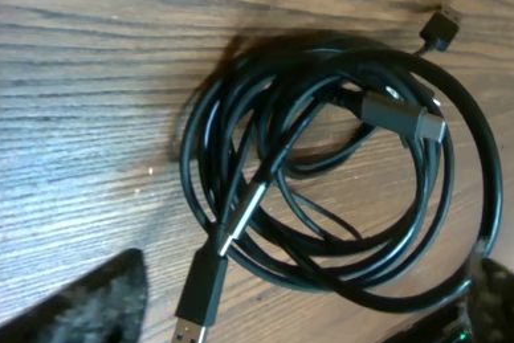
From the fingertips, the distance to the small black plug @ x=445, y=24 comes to 16.2 centimeters.
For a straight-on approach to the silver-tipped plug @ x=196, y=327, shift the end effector 4.2 centimeters left and 6.3 centimeters down.
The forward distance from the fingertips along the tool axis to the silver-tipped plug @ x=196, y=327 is 3.6 centimeters.
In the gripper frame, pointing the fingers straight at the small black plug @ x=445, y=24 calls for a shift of 6.7 centimeters right and 2.1 centimeters up.
